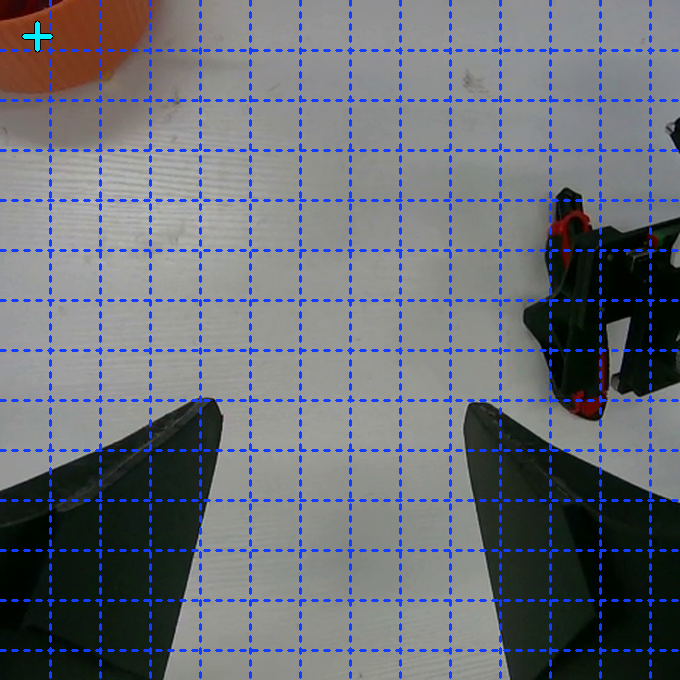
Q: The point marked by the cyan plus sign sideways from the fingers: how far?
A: Best guess: 14.0 centimeters to the left.
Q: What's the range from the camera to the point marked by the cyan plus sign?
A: 24.3 centimeters or so.
